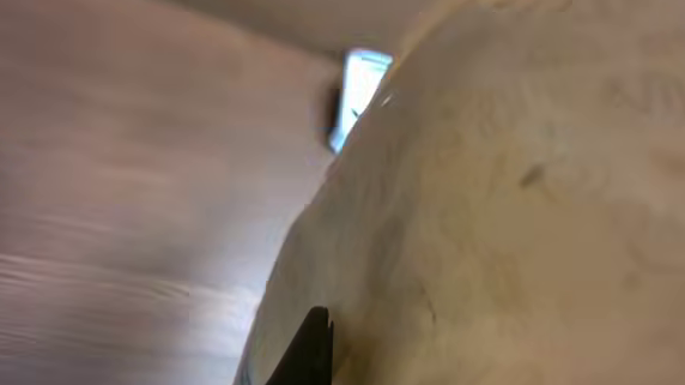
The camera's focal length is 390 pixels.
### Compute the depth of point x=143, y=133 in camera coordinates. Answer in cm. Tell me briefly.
The z-distance from the camera to point x=143, y=133 is 48.1 cm.

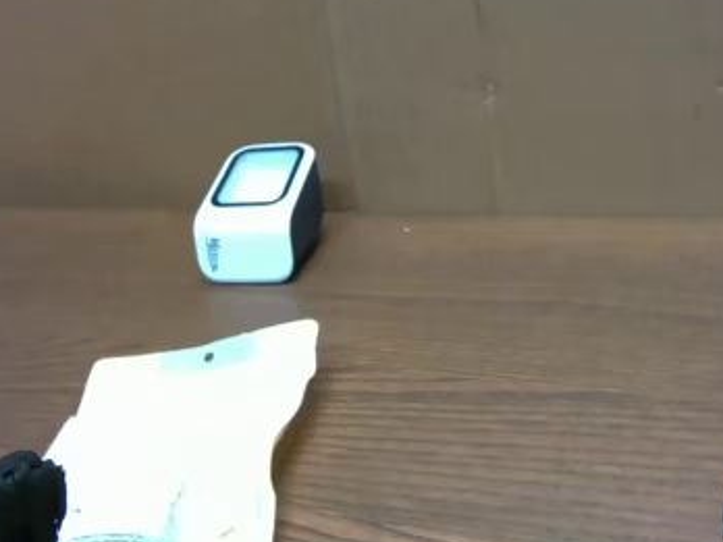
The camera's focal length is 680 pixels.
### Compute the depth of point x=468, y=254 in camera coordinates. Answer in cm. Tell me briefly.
The z-distance from the camera to point x=468, y=254 is 57.5 cm.

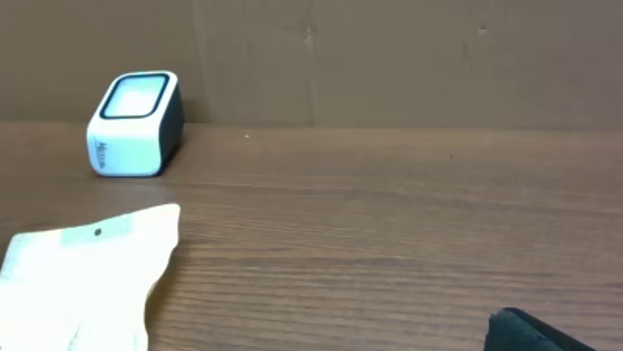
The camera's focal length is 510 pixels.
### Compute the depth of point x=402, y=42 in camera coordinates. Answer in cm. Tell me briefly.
The z-distance from the camera to point x=402, y=42 is 58.4 cm.

